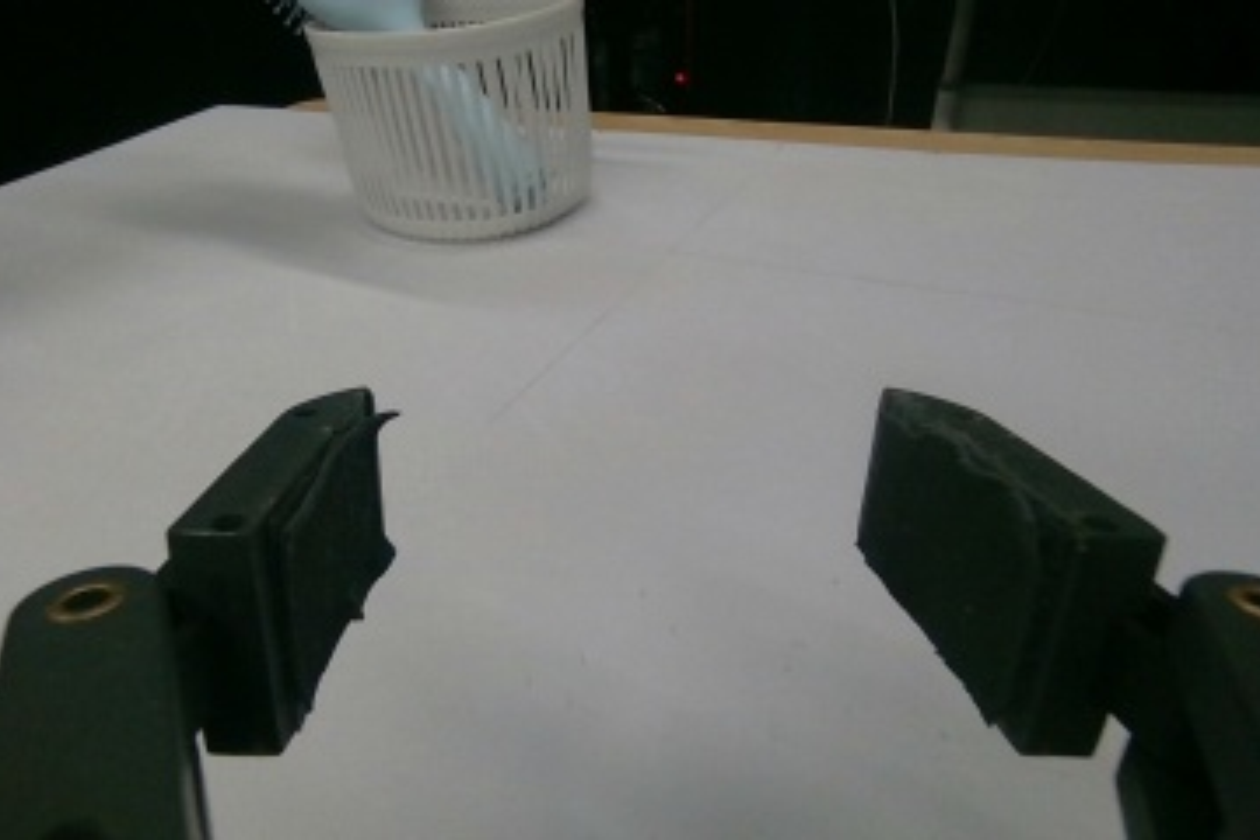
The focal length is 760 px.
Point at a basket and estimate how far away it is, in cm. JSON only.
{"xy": [456, 96], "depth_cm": 31.4}
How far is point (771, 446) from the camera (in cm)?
22.0
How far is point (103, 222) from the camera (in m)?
0.45
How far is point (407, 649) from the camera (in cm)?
17.7
